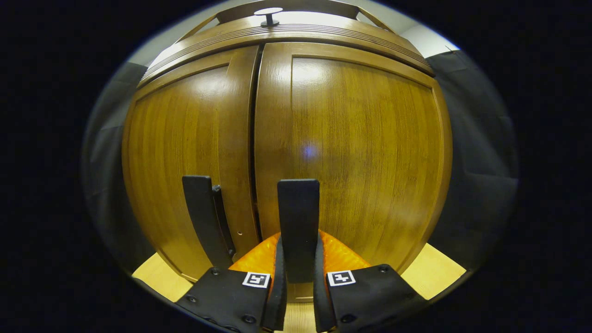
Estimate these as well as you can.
camera range gap the point at column 231, row 229 over the point at column 203, row 105 = 0.023 m
d(the point at column 231, row 229, the point at column 182, row 207) = 0.070 m
distance camera to the point at column 182, row 207 = 0.135 m
the point at column 208, row 189 vs the point at column 328, row 198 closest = the point at column 208, row 189
the point at column 392, row 221 distance to camera = 0.149 m
distance between the point at column 328, row 198 and the point at column 392, row 221 = 0.101 m
the point at column 397, row 170 z distance from camera = 0.137 m
